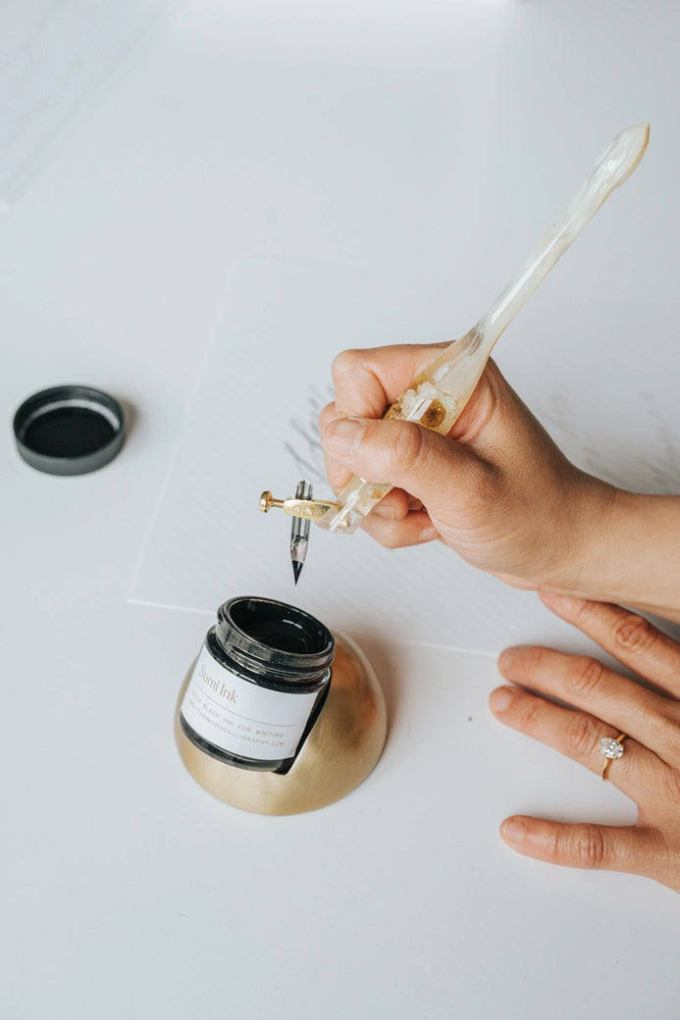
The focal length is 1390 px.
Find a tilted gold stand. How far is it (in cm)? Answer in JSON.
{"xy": [320, 753], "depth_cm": 46.6}
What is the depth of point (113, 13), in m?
0.745
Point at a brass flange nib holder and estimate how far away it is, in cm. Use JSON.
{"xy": [297, 506], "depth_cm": 46.0}
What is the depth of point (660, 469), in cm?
59.1
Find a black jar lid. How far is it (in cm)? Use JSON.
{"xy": [69, 430], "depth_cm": 56.7}
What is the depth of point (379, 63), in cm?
75.5
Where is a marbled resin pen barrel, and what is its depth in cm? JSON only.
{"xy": [482, 337], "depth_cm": 42.5}
